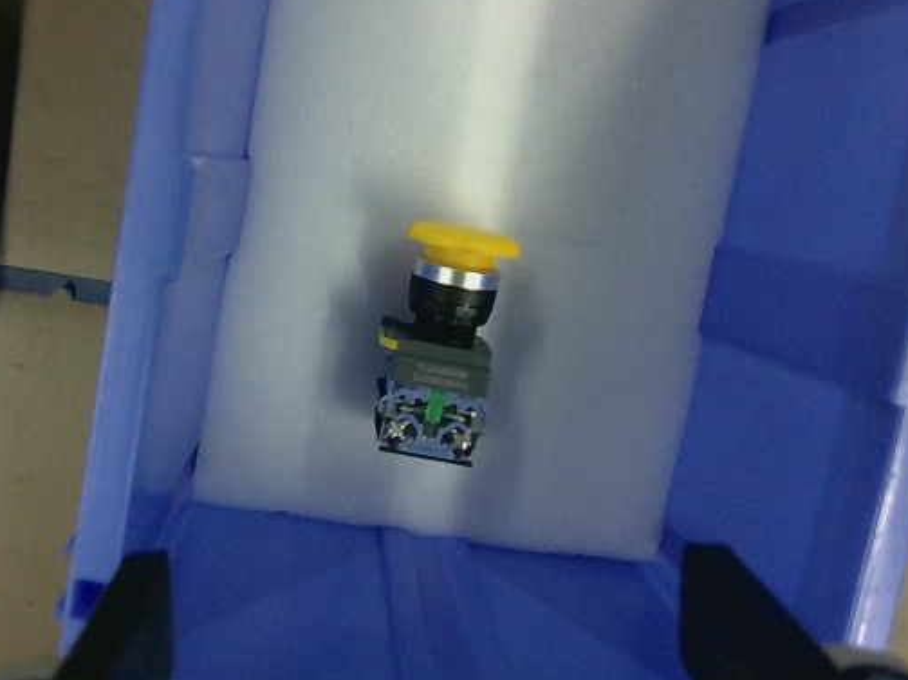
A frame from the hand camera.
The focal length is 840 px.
What planar move lines the claw up with the yellow cap @ (454, 246), no forward motion? Measure in centimeters. Leave out the unit. Positive means right and down.
1.7, -5.3
how much further does the gripper need to advance to be level with the yellow cap @ (454, 246)
Measure in centimeters. Leave out the unit.
11.6
